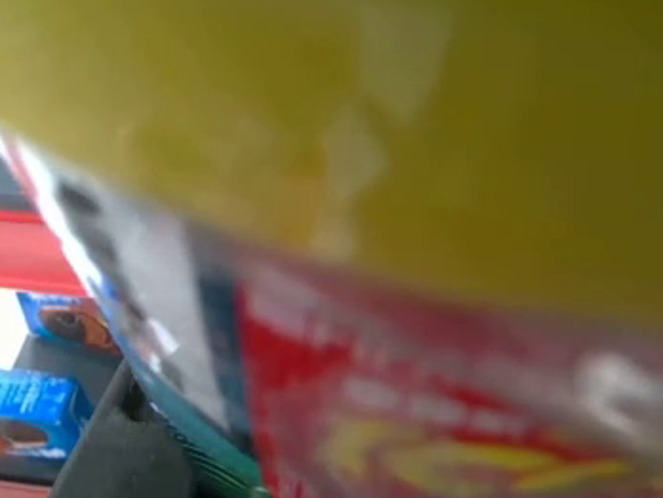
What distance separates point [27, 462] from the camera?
Somewhere near 54.1 cm.

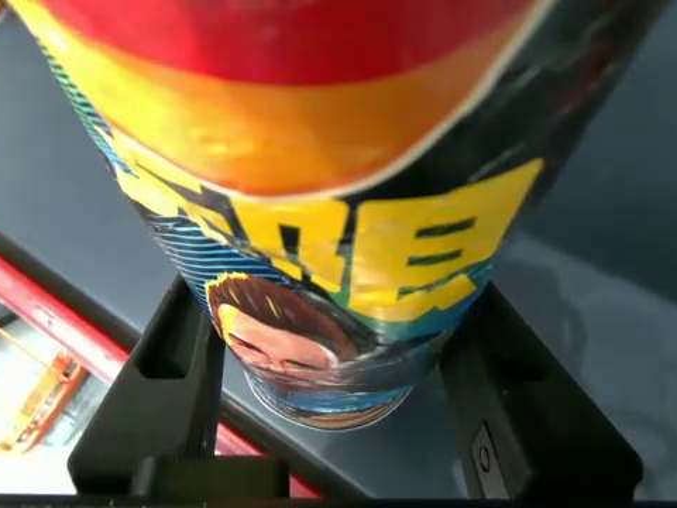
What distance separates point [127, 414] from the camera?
Somewhere near 7.4 cm.

